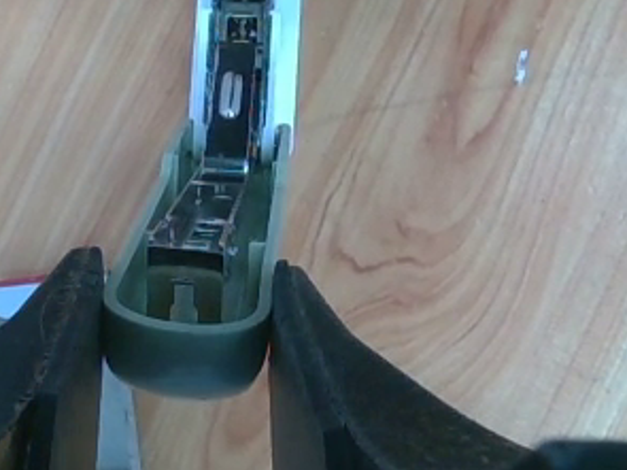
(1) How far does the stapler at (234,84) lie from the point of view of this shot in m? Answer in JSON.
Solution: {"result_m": 0.208}
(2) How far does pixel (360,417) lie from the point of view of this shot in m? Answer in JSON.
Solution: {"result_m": 0.083}
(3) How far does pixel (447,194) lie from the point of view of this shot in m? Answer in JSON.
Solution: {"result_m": 0.237}
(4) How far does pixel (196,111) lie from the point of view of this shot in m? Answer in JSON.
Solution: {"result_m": 0.205}
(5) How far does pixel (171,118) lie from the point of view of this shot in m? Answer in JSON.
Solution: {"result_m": 0.245}
